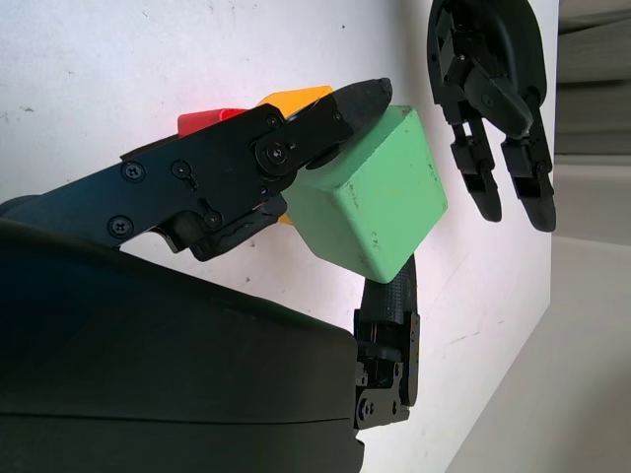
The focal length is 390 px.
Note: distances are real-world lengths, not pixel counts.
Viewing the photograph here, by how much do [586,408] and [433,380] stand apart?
1.968 feet

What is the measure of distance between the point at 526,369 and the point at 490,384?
32.1 cm

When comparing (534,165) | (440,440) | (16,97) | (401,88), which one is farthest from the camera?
(440,440)

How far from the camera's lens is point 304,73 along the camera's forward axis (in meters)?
0.28

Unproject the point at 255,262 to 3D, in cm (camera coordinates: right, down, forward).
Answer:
(-5.0, 1.9, 28.9)

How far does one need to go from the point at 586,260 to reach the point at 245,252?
1296 mm

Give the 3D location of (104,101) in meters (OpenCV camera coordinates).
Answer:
(-0.114, -0.071, 0.199)

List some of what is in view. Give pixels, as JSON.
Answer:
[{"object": "green block", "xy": [371, 196]}]

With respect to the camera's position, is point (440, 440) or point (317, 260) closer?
point (317, 260)

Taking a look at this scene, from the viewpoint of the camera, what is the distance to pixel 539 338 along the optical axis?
101.0 cm

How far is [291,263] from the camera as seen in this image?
0.31m

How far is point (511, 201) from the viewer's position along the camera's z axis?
23.73 inches

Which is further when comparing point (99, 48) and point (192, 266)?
point (192, 266)

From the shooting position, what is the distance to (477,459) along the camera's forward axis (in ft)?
2.50

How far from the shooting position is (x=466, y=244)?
1.722 ft

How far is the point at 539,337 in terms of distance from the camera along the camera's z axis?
101.2 cm

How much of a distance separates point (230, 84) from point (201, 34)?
0.103ft

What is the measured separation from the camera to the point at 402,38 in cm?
35.3
